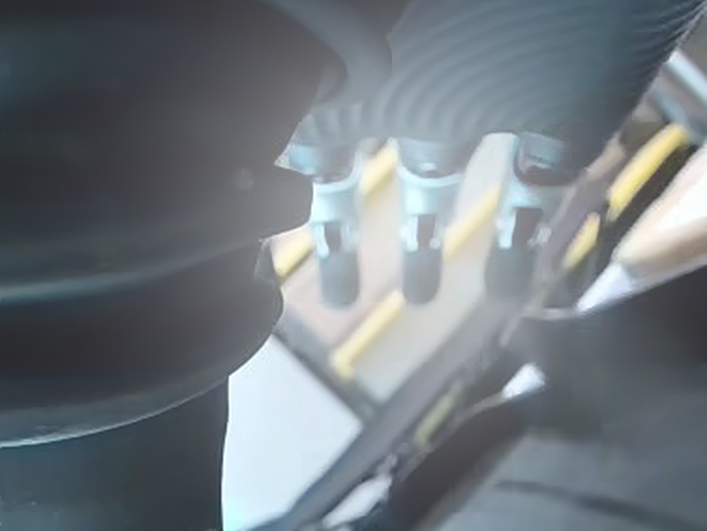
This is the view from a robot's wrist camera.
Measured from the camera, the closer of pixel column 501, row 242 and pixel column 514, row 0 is pixel column 514, row 0.
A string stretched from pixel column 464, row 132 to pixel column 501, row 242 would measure 70 mm.
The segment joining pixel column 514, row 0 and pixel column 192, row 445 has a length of 67 mm.
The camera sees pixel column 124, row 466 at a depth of 65 mm.
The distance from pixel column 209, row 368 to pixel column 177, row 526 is 27 mm.
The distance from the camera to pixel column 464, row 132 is 96 mm.
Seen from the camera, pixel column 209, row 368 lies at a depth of 63 mm.
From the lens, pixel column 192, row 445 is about 72 mm away.
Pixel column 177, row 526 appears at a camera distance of 73 mm.
